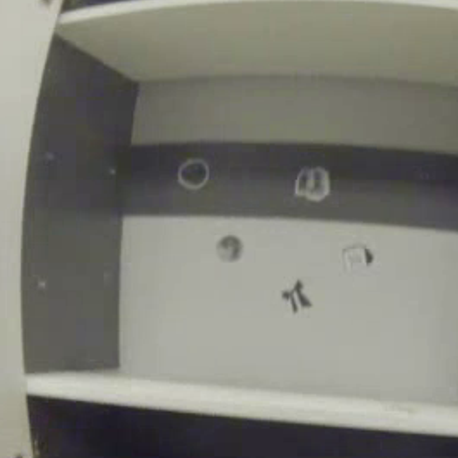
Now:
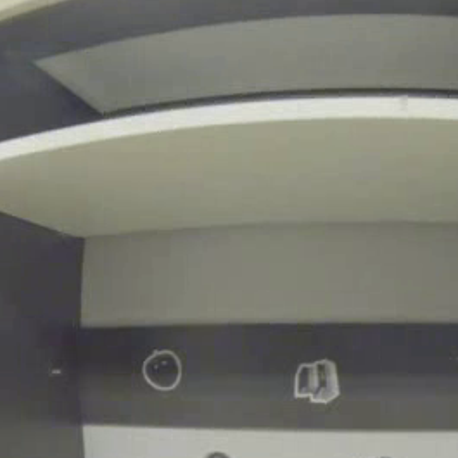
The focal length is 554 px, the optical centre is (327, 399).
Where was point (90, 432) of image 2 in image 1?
[129, 222]
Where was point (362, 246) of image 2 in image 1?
[354, 94]
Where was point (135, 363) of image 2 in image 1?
[172, 169]
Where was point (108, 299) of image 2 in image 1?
[152, 126]
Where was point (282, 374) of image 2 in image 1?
[286, 178]
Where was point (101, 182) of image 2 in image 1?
[173, 34]
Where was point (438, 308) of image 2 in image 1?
[407, 140]
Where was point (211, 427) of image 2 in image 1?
[227, 216]
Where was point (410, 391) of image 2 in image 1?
[382, 197]
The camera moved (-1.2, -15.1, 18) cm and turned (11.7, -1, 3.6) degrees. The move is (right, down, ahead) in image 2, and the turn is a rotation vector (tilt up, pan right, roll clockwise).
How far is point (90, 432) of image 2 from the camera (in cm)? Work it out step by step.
In image 1: (129, 222)
Lens distortion: too large to triangulate
Estimated depth ≈ 57.5 cm
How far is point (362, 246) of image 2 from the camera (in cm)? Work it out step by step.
In image 1: (354, 94)
Lens distortion: too large to triangulate
Estimated depth ≈ 53.9 cm
